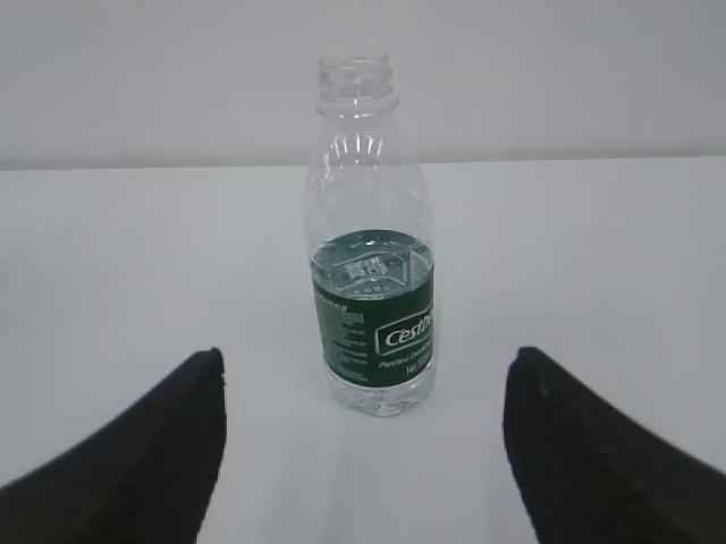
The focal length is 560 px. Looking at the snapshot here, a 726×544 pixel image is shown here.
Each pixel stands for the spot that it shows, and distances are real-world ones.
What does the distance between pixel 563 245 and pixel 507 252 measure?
40 mm

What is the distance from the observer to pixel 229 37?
1.551 feet

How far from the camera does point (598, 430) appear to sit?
84 millimetres

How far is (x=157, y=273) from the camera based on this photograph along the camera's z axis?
41.4cm

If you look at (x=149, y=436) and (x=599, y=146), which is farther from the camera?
(x=599, y=146)

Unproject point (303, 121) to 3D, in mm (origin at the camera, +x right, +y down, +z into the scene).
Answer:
(-57, -120, 515)

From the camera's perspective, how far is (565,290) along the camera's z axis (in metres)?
0.36

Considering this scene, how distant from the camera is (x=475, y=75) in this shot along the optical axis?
473 mm

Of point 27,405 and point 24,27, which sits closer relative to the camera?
point 27,405

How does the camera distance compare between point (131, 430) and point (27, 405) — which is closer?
point (131, 430)

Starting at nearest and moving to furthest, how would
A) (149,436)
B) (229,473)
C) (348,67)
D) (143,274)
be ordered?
(149,436) → (348,67) → (229,473) → (143,274)

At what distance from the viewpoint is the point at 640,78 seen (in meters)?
0.46

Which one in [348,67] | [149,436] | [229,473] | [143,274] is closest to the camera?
[149,436]

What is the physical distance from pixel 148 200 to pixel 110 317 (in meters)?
0.17

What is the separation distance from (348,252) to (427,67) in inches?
11.35

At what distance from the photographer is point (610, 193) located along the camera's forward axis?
451 millimetres

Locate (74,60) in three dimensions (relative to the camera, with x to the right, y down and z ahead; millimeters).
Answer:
(-259, -170, 500)

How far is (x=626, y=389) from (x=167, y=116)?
0.45 meters

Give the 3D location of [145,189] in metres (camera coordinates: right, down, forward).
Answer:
(-0.208, -0.058, 0.530)

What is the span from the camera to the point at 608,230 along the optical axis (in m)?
0.41

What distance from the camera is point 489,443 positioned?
0.27 metres

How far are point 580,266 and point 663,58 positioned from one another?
201mm

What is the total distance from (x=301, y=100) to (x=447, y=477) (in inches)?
14.06
